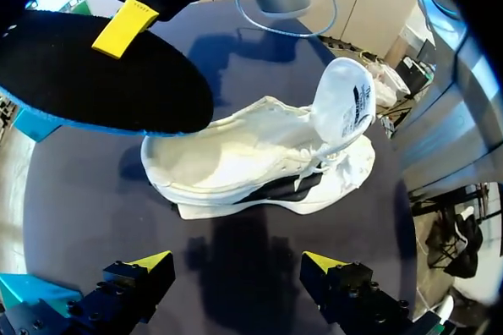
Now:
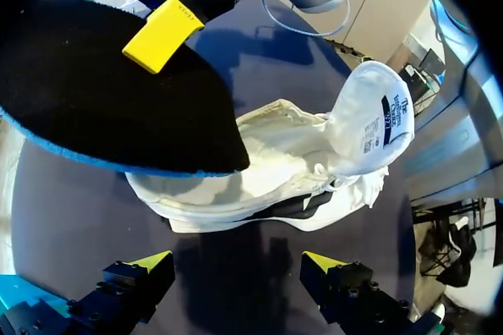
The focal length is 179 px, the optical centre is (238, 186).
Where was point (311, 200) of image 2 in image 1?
[302, 183]
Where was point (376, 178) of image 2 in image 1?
[363, 161]
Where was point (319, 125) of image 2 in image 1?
[304, 116]
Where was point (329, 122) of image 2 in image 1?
[311, 113]
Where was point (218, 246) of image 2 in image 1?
[222, 232]
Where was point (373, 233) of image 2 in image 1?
[367, 216]
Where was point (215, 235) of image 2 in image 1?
[219, 222]
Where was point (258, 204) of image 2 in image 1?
[251, 184]
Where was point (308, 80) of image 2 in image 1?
[298, 78]
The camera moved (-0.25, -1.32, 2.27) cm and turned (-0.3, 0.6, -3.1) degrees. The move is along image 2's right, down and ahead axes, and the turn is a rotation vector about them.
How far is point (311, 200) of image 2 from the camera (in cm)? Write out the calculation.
Same point in image 1: (302, 183)
Lens distortion: small
Corrected for the turn = (302, 183) rotated by (0.3, -0.6, 3.1) degrees = (300, 185)
Disparity in y = 185 - 200 = -15 px
Pixels from centre = 185 - 186 = -1 px
Depth = (focal length × move down - pixels from centre × move ahead) / disparity = (179 × (-1.32) - (-1) × 2.27) / (-15) = (-236.28 - (-2.27)) / (-15) = -234.01 / (-15) = 15.6 cm
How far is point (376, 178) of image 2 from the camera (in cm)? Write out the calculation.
Same point in image 1: (363, 161)
Lens distortion: too large to triangulate
Depth ≈ 14.2 cm
